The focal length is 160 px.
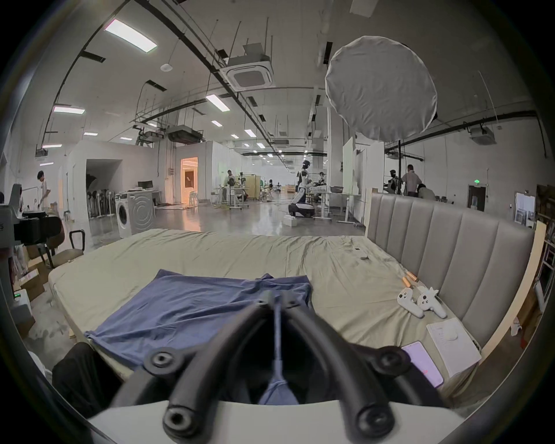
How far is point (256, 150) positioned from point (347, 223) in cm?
588.2

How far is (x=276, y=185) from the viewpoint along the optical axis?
739.7cm

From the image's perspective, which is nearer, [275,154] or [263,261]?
[263,261]

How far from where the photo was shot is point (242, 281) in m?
0.599

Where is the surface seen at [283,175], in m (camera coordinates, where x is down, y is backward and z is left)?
(-2.168, -7.356, -0.278)

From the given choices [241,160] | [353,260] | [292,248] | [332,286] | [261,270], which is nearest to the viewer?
[332,286]

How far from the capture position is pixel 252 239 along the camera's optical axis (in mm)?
1123

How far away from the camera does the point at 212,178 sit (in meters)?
6.852

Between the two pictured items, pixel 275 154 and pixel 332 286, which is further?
pixel 275 154

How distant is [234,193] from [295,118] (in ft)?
16.718

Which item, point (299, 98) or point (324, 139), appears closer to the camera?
point (299, 98)

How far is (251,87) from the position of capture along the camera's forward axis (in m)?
2.993

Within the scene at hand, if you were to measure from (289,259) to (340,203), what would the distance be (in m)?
5.242

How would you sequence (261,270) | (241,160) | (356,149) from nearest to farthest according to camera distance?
(261,270), (356,149), (241,160)

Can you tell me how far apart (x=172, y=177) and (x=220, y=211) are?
3.929 meters

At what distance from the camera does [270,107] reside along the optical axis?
6.817 meters

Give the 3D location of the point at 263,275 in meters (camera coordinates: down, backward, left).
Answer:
(0.210, -0.616, 0.057)

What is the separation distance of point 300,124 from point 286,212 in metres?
5.295

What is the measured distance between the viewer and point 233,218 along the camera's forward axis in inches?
168.37

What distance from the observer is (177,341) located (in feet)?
0.963

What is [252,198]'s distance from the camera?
7.500 m

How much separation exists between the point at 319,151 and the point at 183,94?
6.747m

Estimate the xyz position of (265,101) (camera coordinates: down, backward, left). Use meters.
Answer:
(-5.695, -6.369, 0.589)
